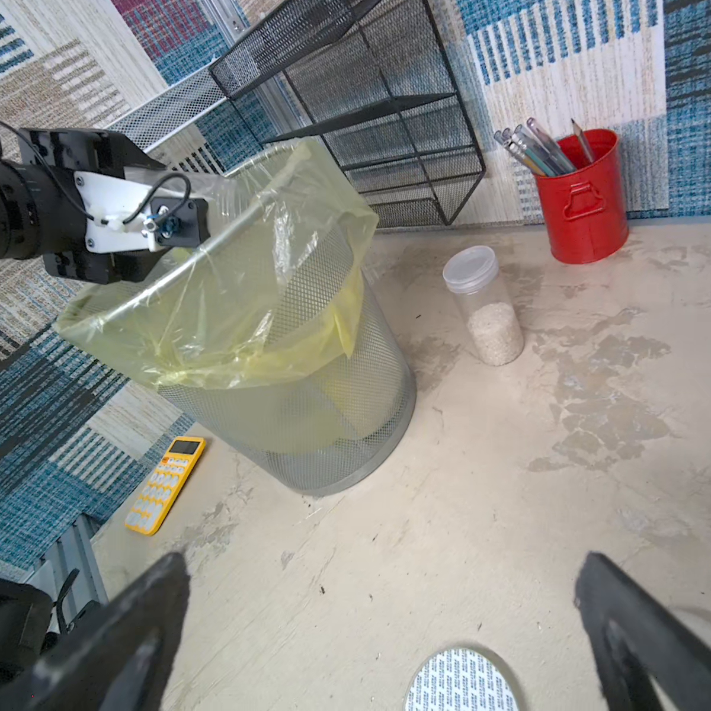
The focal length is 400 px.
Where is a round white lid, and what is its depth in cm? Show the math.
Location: (462, 679)
Edge pixels: (413, 679), (505, 679)
Size in pixels = 505 - 413 = 92 px
True size ≈ 6.7 cm
Depth = focal length × true size / size in pixels = 400 × 6.7 / 92 = 29.1 cm
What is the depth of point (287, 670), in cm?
34.9
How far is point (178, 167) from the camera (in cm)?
70.5
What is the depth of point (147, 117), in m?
0.644
